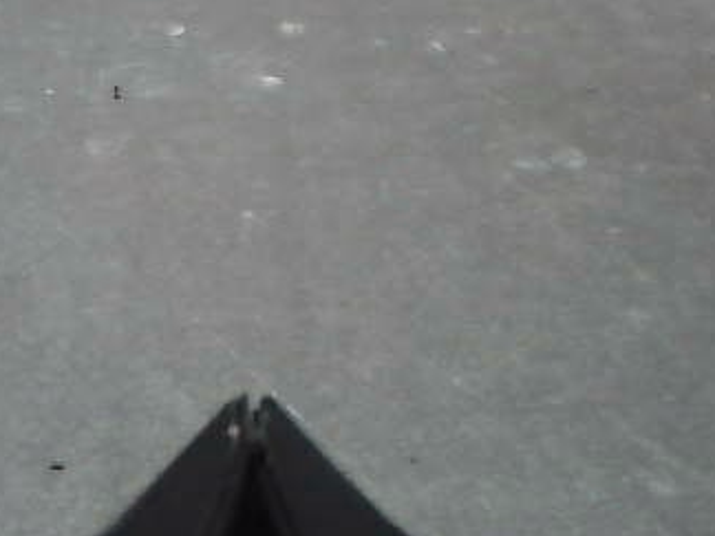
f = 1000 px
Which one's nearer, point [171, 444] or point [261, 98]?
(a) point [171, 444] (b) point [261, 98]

(a) point [171, 444]

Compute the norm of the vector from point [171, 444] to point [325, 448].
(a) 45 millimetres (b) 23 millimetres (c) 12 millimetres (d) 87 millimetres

(a) 45 millimetres

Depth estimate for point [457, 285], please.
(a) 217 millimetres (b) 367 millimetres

(b) 367 millimetres

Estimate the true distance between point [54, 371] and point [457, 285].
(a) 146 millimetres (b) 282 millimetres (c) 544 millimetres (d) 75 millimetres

(a) 146 millimetres

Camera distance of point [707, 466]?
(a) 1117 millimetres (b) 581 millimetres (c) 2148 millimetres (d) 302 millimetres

(d) 302 millimetres

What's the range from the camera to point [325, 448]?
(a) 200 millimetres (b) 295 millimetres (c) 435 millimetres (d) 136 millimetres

(b) 295 millimetres

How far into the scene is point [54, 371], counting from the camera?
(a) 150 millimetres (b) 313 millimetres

(b) 313 millimetres

